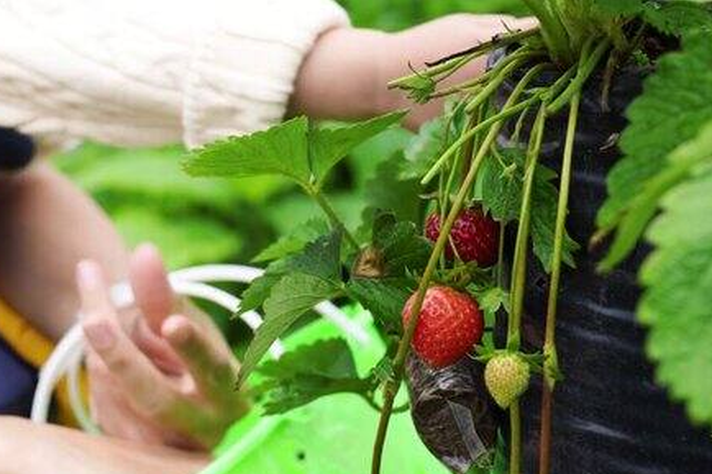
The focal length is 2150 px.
Please estimate the real-world length of the strawberry leaf near (286, 151), taking its longest visible dimension. [inches] Answer: 3.6 in
the red ripe strawberry near (445, 325) how wide
[inches] Answer: 1.3 in
I want to know how far the plant stalk near (524, 233) is from the camera. [inches] Answer: 32.5 in
